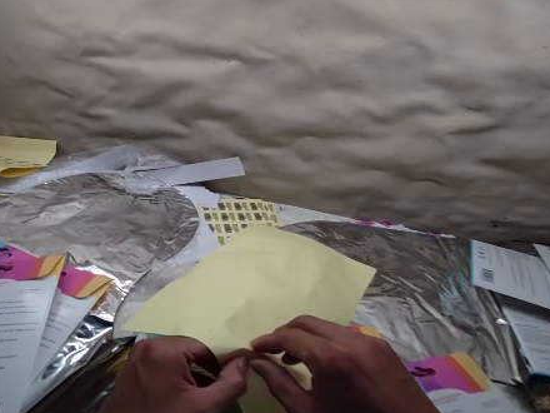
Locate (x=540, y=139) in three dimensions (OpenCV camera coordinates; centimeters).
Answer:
(33.0, -11.6, 53.6)

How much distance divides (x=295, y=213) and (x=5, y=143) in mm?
550

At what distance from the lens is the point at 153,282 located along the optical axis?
1.508 ft

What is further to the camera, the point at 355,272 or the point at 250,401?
the point at 355,272

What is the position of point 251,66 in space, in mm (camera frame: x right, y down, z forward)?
(-30, -246, 493)

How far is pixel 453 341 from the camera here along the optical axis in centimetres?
50.6

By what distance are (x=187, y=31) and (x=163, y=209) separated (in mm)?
335

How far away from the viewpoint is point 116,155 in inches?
24.70

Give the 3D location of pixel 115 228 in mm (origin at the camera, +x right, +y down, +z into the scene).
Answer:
(-228, 41, 542)

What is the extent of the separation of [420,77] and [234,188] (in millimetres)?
345

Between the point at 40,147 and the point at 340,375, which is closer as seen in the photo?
the point at 340,375

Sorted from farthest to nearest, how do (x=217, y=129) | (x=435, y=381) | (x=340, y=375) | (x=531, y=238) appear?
(x=531, y=238) → (x=217, y=129) → (x=435, y=381) → (x=340, y=375)

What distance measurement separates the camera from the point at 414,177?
23.70 inches

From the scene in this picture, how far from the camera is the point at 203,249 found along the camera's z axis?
0.541 m

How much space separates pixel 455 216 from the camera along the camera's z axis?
0.661 meters

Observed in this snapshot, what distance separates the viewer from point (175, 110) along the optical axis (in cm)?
55.7

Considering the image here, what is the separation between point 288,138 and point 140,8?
307 millimetres

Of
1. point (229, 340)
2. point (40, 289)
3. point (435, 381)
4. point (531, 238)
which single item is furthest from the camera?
point (531, 238)

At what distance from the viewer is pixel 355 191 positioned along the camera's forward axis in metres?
0.636

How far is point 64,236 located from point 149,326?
10.62 inches

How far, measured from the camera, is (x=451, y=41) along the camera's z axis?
1.473 feet

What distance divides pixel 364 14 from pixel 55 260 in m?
0.506

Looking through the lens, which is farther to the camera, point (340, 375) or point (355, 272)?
point (355, 272)
